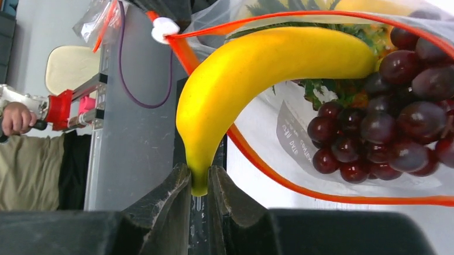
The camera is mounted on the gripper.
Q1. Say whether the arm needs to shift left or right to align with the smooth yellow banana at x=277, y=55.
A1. Right.

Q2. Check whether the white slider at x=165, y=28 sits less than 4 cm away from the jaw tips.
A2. No.

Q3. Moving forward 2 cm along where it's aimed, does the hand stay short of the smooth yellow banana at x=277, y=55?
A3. Yes.

